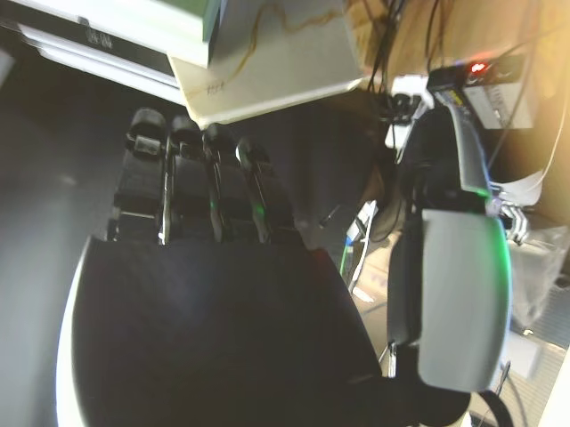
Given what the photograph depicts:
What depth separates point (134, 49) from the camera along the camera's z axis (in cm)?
27.5

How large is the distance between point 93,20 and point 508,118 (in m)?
0.76

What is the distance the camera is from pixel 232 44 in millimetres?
296

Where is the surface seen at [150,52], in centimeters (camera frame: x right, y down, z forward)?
(-13.8, -17.5, 27.8)

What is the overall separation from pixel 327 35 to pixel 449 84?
1.369ft

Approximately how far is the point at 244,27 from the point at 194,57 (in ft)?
0.21

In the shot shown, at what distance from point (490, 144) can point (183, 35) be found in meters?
0.82

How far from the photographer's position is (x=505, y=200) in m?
0.92

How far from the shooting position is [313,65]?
308 millimetres

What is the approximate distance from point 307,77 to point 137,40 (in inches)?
6.44

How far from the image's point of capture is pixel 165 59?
285 millimetres

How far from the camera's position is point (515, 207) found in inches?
39.01

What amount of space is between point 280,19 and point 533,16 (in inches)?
18.99

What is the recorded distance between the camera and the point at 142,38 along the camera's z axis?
25.7cm

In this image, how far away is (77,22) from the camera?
25.3 cm

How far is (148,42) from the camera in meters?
0.26

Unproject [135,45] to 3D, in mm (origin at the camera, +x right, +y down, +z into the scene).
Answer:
(-149, -178, 273)

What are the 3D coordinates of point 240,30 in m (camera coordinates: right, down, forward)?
(-0.054, -0.207, 0.296)
